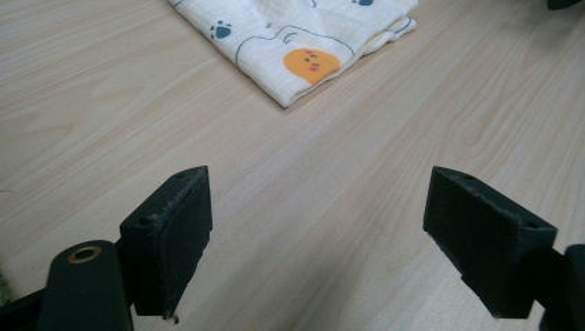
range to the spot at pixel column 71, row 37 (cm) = 19.5
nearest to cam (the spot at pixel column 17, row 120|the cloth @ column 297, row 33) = spot at pixel column 17, row 120
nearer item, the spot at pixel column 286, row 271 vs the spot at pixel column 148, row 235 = spot at pixel column 148, row 235
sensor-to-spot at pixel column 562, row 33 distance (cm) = 25.0
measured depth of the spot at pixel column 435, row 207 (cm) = 9.2
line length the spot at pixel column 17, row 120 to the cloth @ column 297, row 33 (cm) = 16.8
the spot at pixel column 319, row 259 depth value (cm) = 13.4
